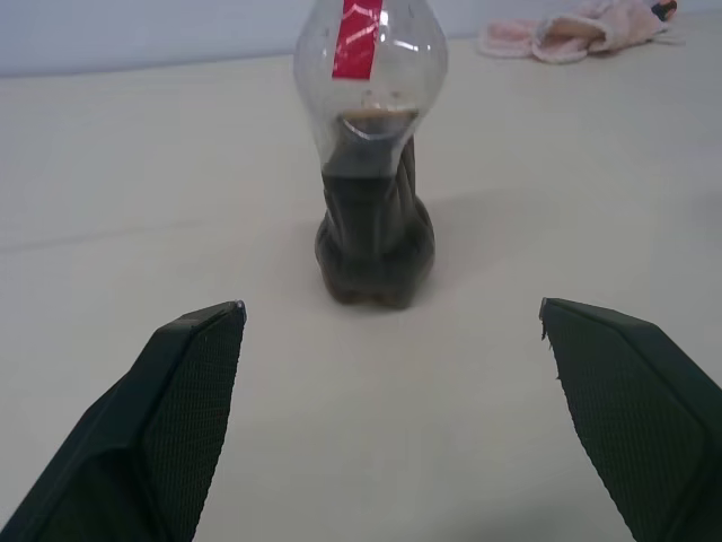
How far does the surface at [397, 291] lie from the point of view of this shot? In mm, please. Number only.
203
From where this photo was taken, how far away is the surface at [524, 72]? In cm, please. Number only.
50.7
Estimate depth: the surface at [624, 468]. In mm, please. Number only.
73
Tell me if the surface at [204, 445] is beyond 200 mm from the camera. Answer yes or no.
No
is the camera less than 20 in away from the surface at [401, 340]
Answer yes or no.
Yes
